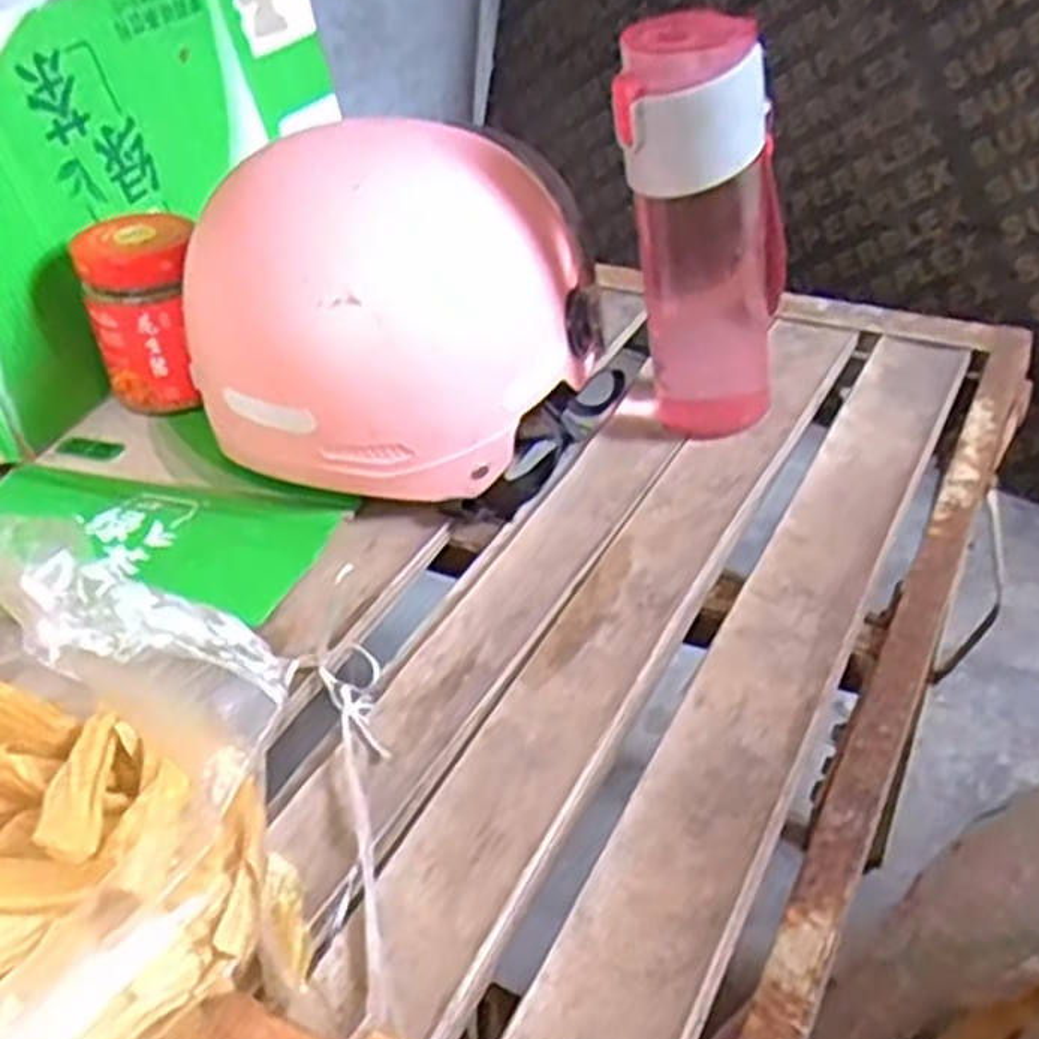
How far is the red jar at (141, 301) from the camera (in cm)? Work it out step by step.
Edges: (131, 214), (140, 413)
Actual size ≈ 12.0 cm
Size in the image = sqrt((140 - 131)^2 + (413 - 214)^2) = 199 px
Focal length ≈ 1090 px
Distance from the camera = focal length * actual size / size in the image = 1090 * 12.0 / 199 = 65.7 cm
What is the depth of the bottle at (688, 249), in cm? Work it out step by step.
Edges: (677, 10), (737, 432)
Actual size ≈ 23.2 cm
Size in the image = sqrt((737 - 677)^2 + (432 - 10)^2) = 426 px
Distance from the camera = focal length * actual size / size in the image = 1090 * 23.2 / 426 = 59.4 cm
